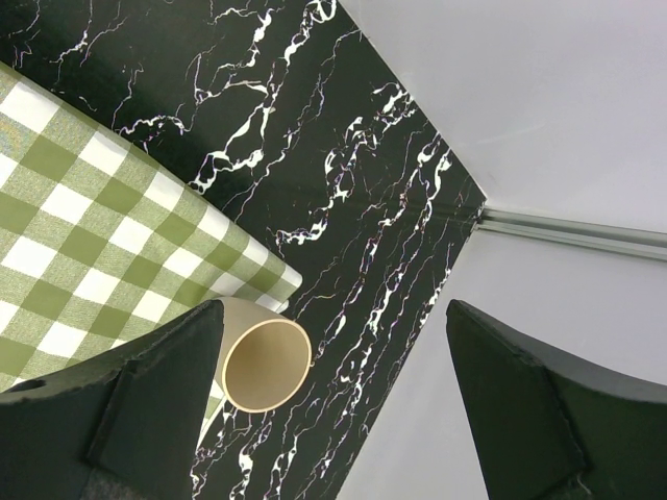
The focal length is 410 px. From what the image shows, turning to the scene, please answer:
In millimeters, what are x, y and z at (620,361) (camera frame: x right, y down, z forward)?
(333, 126, 474)

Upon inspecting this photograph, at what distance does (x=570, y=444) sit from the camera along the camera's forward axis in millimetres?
71

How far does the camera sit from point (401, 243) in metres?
0.542

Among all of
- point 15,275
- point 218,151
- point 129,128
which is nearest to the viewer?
point 15,275

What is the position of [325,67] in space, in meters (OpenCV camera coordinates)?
(-0.012, -0.194, 0.420)

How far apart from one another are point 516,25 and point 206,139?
0.280 m

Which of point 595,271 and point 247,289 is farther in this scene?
point 595,271

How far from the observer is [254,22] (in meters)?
0.367

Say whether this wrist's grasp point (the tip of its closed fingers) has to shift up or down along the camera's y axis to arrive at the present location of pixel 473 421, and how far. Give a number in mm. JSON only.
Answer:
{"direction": "down", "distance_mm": 31}

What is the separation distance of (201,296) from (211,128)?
6.09 inches

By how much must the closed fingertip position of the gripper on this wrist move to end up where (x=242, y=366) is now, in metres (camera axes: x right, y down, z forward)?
(-0.084, 0.081, 0.216)

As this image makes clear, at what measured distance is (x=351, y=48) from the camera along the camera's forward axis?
434 mm

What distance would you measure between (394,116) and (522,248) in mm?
297

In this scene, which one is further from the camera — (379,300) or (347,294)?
(379,300)

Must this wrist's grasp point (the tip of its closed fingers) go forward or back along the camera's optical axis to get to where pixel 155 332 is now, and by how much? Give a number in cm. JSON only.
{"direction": "back", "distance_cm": 4.0}

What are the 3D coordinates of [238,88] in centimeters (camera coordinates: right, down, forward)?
(-9.1, -15.2, 37.0)

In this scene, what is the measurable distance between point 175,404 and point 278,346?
262 millimetres

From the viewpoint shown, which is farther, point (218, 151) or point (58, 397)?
point (218, 151)

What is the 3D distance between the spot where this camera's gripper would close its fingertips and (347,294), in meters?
0.354

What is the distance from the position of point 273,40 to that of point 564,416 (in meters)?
0.398

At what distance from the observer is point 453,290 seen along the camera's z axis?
0.633m

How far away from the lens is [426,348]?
61.5cm

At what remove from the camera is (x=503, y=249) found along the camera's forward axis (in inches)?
25.23

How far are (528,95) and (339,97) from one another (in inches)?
7.54

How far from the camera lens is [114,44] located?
0.306 meters

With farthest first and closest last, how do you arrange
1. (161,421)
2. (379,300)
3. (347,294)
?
(379,300), (347,294), (161,421)

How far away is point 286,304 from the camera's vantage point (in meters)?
0.439
